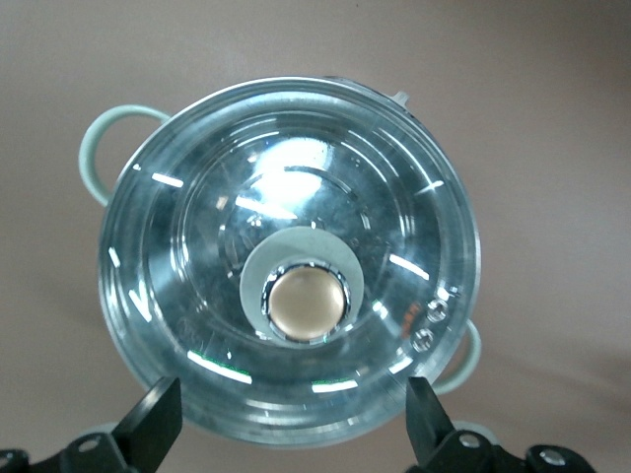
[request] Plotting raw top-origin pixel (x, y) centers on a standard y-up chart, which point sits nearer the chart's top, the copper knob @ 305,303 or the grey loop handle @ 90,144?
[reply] The copper knob
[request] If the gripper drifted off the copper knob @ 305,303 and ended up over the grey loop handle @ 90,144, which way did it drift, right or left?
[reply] Left
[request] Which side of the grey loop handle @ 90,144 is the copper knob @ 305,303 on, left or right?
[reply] Right
